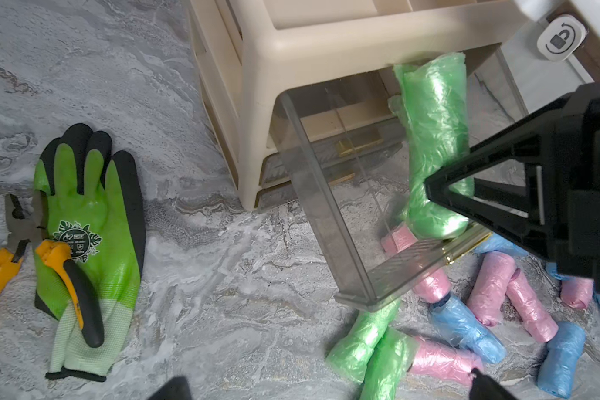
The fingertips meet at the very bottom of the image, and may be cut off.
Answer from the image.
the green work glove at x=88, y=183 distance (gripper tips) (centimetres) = 34
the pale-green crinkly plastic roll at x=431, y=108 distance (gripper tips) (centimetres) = 16
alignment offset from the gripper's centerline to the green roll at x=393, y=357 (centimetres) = right: 7, down: 19
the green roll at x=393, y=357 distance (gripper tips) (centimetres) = 27
